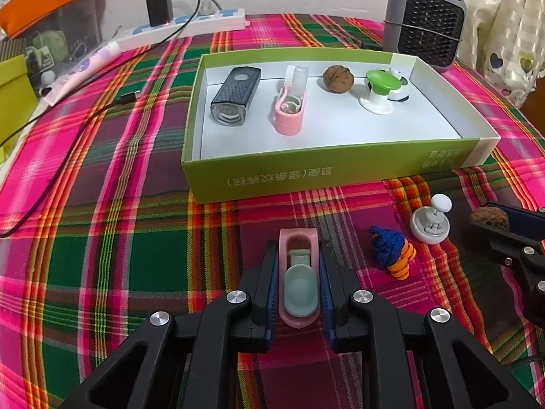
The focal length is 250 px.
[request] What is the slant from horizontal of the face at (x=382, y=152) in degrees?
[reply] 88
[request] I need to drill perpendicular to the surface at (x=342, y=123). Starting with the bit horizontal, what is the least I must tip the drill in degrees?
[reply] 88
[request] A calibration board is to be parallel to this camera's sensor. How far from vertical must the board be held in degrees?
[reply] 56
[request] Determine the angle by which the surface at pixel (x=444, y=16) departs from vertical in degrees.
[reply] 3
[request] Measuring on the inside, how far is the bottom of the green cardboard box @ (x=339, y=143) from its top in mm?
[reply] 36
